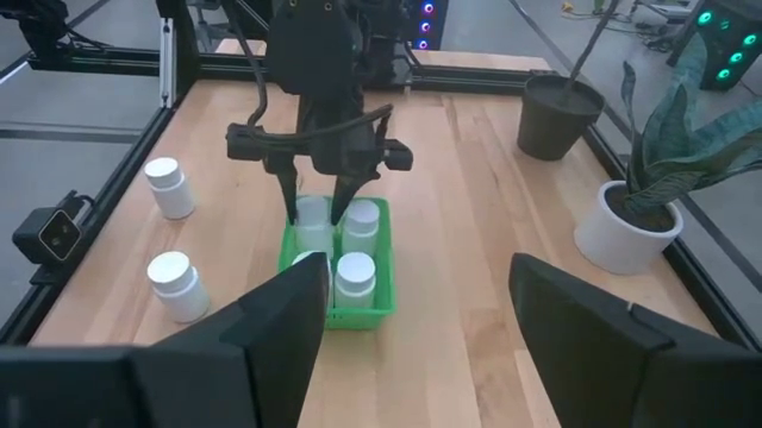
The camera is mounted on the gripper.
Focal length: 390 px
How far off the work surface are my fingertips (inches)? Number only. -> 11.2
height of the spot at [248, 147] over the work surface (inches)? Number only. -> 6.4
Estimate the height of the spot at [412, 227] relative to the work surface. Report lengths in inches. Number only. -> 0.0
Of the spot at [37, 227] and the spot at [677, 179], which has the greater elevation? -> spot at [677, 179]
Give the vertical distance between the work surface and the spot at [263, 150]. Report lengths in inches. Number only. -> 6.2
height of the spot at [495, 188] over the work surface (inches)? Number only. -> 0.0
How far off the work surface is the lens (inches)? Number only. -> 14.7
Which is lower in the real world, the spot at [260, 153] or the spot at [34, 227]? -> spot at [34, 227]
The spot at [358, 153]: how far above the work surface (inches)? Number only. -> 6.9
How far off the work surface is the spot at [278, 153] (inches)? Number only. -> 6.0
